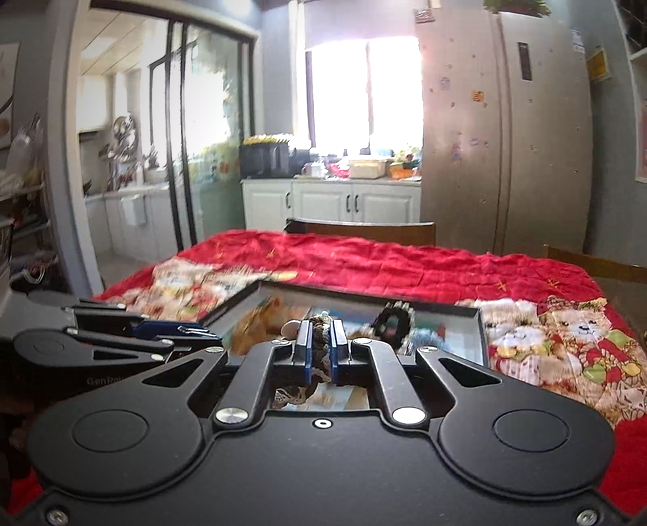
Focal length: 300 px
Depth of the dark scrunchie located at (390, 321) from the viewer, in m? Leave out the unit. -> 0.357
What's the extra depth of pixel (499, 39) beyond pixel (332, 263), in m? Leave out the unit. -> 0.369
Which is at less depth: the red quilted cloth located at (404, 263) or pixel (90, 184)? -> red quilted cloth located at (404, 263)
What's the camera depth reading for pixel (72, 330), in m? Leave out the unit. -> 0.131
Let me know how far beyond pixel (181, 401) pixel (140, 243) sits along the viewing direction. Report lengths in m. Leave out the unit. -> 2.728
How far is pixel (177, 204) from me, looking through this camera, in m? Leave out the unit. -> 1.864
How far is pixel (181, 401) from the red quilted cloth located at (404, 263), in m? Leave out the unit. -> 0.560
